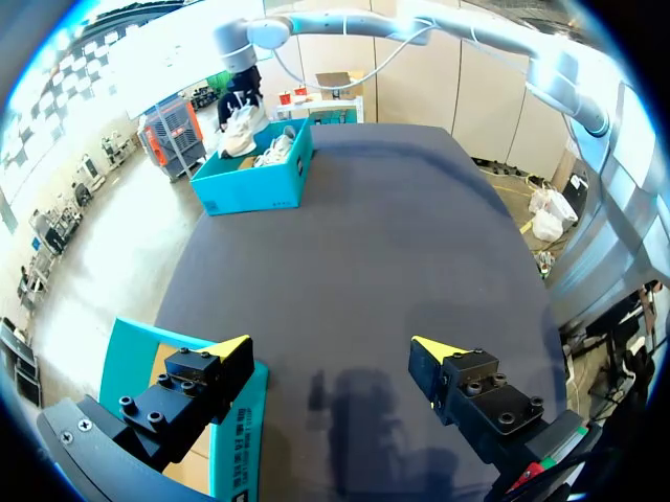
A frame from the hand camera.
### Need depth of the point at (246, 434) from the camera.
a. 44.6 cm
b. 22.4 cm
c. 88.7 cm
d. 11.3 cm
b.

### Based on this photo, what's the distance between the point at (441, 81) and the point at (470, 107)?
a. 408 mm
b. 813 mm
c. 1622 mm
a.

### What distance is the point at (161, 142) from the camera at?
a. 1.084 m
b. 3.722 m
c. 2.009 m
c.

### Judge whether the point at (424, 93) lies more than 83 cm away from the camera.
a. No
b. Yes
b.

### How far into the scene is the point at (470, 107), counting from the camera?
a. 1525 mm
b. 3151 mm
a.

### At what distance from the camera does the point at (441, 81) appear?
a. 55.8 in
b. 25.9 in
a.

